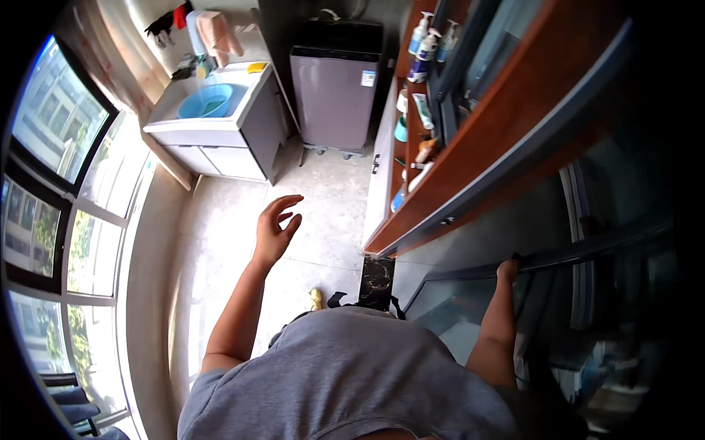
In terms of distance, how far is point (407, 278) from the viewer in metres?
1.443

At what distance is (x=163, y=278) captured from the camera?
1.182 metres

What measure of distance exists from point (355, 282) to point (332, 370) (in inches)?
50.55

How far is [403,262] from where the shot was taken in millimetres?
1510

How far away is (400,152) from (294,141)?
118.4 centimetres

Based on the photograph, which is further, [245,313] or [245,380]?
[245,313]

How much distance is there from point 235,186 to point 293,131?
66.2 centimetres

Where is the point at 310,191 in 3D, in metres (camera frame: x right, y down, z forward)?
(-0.283, -0.198, 1.668)

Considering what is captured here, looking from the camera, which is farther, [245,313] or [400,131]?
[400,131]

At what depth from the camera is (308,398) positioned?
16.5cm

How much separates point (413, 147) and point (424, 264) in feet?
3.415

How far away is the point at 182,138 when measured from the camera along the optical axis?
41.10 inches

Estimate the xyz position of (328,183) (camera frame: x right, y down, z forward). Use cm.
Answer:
(-14.9, -25.9, 167.7)

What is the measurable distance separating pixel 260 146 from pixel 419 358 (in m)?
1.317

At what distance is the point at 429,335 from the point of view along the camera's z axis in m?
0.301

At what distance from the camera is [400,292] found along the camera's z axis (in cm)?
140.7

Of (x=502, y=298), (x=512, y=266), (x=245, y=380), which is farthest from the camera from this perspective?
(x=512, y=266)

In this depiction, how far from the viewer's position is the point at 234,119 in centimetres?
89.0

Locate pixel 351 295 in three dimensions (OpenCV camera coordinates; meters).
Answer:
(0.021, 0.498, 1.397)

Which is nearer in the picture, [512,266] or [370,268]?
[512,266]

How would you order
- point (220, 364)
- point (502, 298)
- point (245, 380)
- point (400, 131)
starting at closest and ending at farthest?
1. point (245, 380)
2. point (220, 364)
3. point (502, 298)
4. point (400, 131)

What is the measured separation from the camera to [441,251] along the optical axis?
1502mm

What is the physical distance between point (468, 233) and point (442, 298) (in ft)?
1.671
